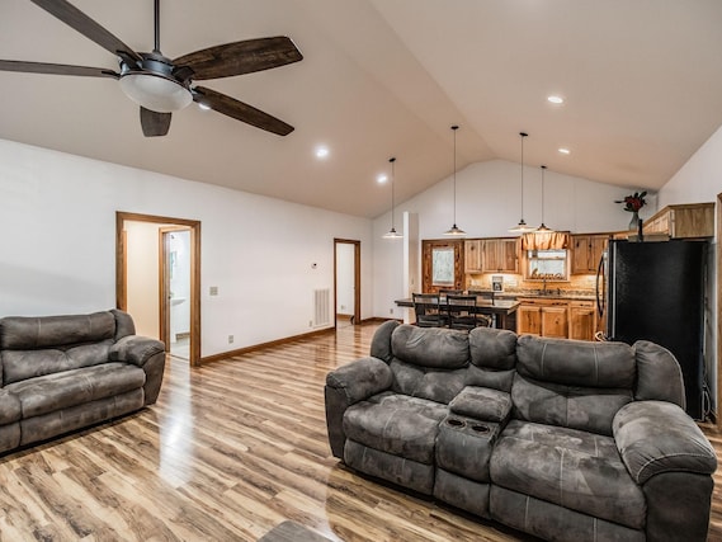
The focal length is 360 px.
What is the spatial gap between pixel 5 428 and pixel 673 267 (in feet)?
19.8

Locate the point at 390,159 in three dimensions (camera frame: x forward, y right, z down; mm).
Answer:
(6431, 532, -2005)

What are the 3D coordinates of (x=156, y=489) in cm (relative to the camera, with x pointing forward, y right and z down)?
(246, -139, 149)

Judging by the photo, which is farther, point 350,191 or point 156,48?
point 350,191

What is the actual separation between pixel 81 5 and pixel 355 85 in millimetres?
2571

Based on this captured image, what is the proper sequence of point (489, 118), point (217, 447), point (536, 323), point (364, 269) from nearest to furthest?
1. point (217, 447)
2. point (489, 118)
3. point (536, 323)
4. point (364, 269)

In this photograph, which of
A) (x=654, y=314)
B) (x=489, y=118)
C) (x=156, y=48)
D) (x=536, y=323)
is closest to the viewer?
(x=156, y=48)

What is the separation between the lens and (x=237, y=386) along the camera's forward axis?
14.7 ft

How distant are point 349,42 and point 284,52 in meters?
1.91

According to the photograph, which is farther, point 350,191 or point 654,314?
point 350,191

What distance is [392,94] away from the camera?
460cm

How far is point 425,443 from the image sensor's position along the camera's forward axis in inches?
86.9

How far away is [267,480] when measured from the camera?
255 cm

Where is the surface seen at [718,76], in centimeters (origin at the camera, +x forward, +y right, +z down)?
(241, 245, -133)

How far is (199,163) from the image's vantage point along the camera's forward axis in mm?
4878

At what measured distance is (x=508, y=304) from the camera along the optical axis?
5.01 meters

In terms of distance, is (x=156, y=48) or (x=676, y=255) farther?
(x=676, y=255)

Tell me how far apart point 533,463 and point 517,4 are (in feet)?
8.86

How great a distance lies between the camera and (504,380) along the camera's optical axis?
262 centimetres

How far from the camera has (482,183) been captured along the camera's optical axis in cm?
788

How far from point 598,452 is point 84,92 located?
4824mm

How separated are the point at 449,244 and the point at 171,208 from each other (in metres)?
5.67

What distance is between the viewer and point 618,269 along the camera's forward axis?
3702 mm
